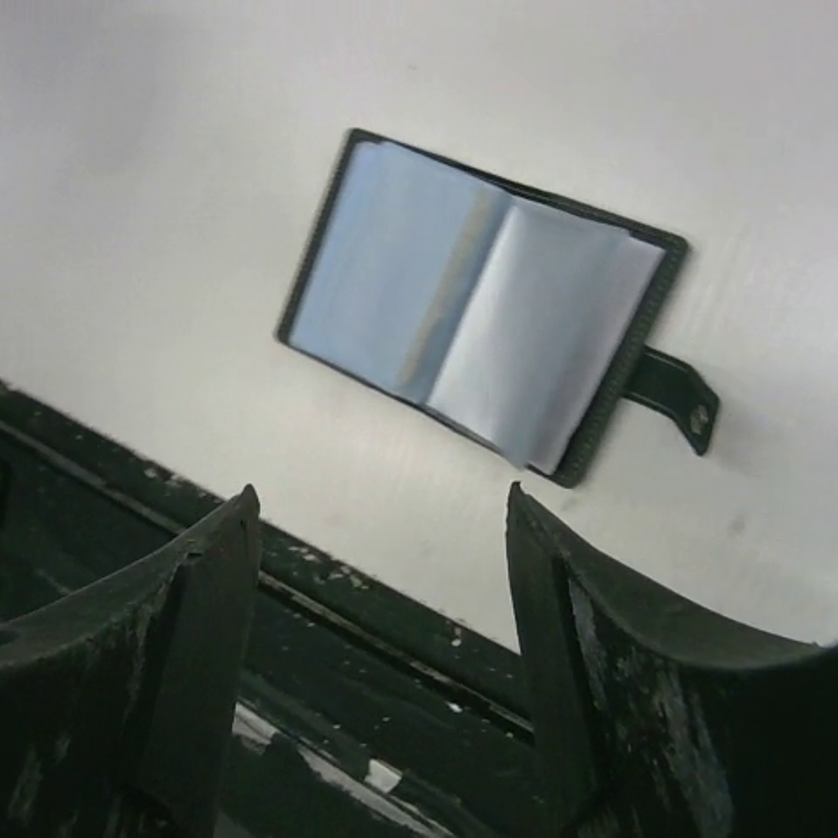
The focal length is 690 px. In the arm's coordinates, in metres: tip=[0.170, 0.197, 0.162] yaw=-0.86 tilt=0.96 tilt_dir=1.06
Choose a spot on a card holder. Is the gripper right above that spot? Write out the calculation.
Card holder: at (493, 301)
Spot straight below the gripper: (545, 471)
Offset right in the image ≈ -0.021 m
Offset up in the image ≈ 0.069 m
Image right, in the arm's axes = (cos(yaw), sin(yaw)) = (cos(-0.86), sin(-0.86)) = (0.652, -0.758)
Image up, in the arm's axes = (-sin(yaw), cos(yaw)) = (0.758, 0.652)
Move = offset right × image right + offset up × image up = -0.021 × (0.652, -0.758) + 0.069 × (0.758, 0.652) = (0.039, 0.061) m
New position = tip + move = (0.170, 0.197) + (0.039, 0.061) = (0.209, 0.258) m
Length of the move = √(0.039² + 0.061²) = 0.072 m
Lined up (within 0.02 m)? 0.072 ≥ 0.02, so no
